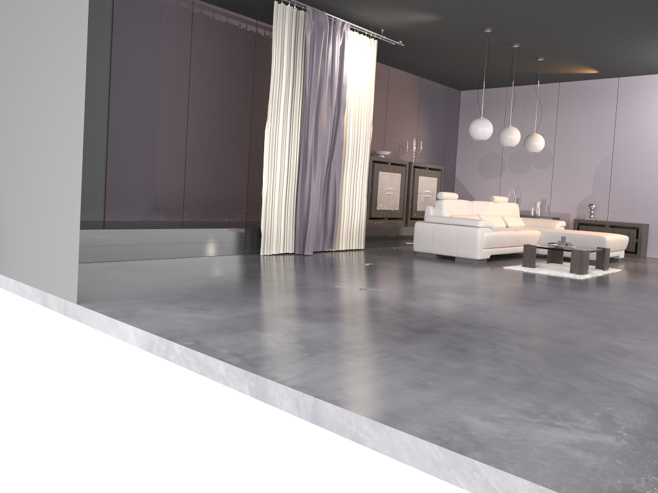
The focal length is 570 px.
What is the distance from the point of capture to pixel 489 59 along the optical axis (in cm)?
896

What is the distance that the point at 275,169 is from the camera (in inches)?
256

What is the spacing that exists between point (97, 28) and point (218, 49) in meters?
1.55

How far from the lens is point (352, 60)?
7342mm

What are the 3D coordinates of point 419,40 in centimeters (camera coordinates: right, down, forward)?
(128, -254, 810)

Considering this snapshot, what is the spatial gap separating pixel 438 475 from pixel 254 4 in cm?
637

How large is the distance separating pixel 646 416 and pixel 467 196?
31.8 ft

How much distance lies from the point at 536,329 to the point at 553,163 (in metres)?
7.70

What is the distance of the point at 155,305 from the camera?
3.50 meters

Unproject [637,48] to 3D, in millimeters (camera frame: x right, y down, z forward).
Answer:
(4266, -2356, 7881)

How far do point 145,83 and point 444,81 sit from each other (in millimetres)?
6223

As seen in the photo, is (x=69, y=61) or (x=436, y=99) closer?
(x=69, y=61)

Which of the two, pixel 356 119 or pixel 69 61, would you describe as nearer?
pixel 69 61

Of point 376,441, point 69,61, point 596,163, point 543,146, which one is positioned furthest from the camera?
point 596,163

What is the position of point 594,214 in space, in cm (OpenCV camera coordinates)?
(462, -6, 992)

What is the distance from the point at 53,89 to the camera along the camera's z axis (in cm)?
364

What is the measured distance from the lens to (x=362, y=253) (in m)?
7.27

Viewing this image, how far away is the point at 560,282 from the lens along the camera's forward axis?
222 inches

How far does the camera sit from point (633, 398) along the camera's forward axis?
7.47 ft

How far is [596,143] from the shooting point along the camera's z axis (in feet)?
32.5

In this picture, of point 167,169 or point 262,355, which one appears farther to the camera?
point 167,169

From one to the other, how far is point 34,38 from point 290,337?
273 cm

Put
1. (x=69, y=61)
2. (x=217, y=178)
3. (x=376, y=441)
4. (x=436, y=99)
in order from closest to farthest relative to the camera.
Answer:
(x=376, y=441), (x=69, y=61), (x=217, y=178), (x=436, y=99)
